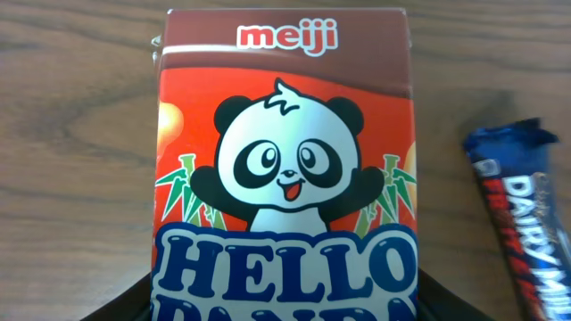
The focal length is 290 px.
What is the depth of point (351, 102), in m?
0.064
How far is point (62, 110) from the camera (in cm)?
14.7
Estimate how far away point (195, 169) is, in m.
0.063
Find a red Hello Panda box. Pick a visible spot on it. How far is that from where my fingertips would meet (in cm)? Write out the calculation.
Where the fingertips would meet: at (282, 265), depth ≈ 9.5 cm
Red Hello Panda box: at (286, 244), depth ≈ 5.9 cm
Ahead = object depth - fingertip depth = 5.9 - 9.5 = -3.6 cm
Right of the fingertips ≈ 0.1 cm
Down from the fingertips ≈ -1.7 cm
Straight-line distance = sqrt(ahead^2 + right^2 + down^2) = sqrt((-3.6)^2 + 0.1^2 + (-1.7)^2) = 4.0 cm
